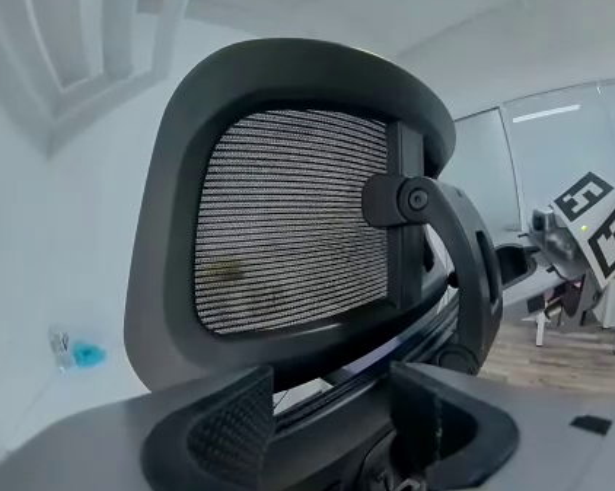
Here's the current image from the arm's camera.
<question>What's the range from the camera to the surface at (420,203)? I need it in millimetres. Leave out the unit.</question>
<answer>103</answer>
<question>Depth of the surface at (362,225) from the viewer? I need it in millimetres. Leave out the unit.</question>
<answer>118</answer>
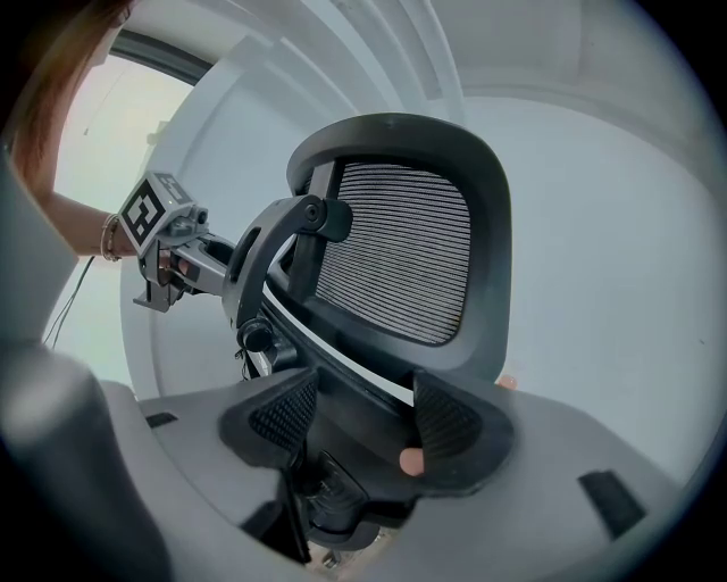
<question>What's the range from the camera to the surface at (423,227)? I need it in millimetres. Leave out the unit.</question>
<answer>109</answer>
<question>Depth of the surface at (294,441) from the viewer? I need it in millimetres. Leave out the unit.</question>
<answer>64</answer>
